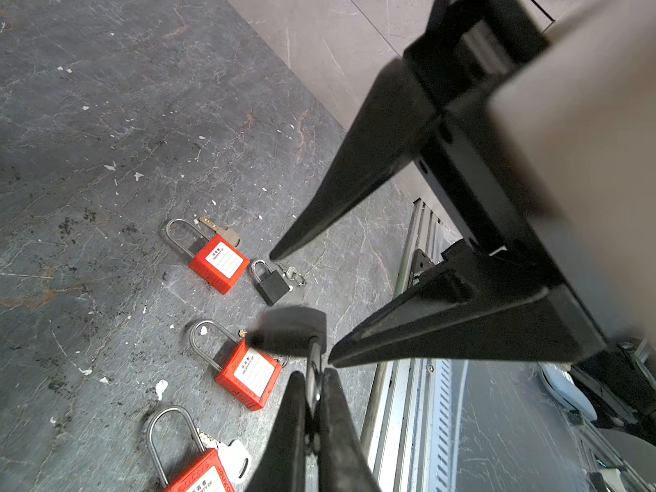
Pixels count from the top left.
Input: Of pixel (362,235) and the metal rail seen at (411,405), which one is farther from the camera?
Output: Pixel (362,235)
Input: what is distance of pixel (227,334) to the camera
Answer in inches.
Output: ~10.2 inches
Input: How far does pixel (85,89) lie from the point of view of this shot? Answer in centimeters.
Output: ~28.8 centimeters
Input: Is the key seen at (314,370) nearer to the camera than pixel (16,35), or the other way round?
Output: The key seen at (314,370)
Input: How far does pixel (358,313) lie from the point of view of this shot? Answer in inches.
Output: ~15.6 inches
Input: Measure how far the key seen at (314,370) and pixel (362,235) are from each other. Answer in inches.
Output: ~16.3 inches
